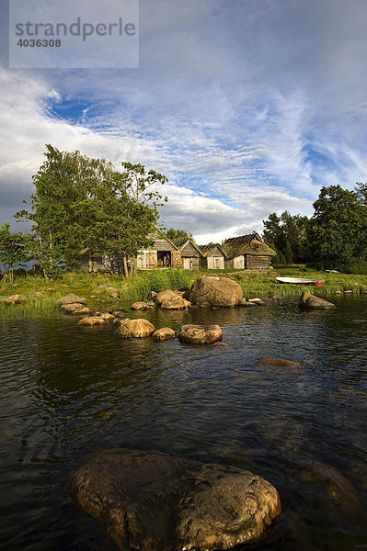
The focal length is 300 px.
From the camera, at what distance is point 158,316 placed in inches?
625

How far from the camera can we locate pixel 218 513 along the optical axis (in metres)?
2.82

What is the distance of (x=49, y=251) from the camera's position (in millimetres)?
27641

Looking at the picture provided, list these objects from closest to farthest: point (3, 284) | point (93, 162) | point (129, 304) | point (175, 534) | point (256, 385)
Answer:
point (175, 534) → point (256, 385) → point (129, 304) → point (3, 284) → point (93, 162)

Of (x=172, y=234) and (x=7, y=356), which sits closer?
(x=7, y=356)

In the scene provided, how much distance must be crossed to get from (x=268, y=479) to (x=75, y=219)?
3550 centimetres

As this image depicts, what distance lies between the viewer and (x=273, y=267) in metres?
55.2

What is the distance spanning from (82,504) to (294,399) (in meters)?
4.07

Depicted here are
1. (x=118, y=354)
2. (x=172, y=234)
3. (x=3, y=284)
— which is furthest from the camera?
(x=172, y=234)

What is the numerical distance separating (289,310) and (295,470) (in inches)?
565

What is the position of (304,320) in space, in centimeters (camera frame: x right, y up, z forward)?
(573, -210, 1419)

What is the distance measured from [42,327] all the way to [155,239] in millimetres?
25987

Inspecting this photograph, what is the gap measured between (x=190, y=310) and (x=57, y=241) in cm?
1942

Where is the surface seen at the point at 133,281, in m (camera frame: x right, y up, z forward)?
(-4.01, -0.48, 24.31)

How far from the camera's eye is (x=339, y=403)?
5.49 m

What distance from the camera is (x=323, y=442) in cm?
430

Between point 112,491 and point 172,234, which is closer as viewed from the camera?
point 112,491

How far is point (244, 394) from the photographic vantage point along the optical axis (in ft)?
19.5

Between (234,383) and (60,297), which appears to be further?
(60,297)

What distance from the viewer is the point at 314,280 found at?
1208 inches

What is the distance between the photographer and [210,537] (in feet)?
8.67

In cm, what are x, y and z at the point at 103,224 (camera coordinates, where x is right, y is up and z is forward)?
(-766, 489, 2881)

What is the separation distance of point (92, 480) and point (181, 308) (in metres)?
15.3
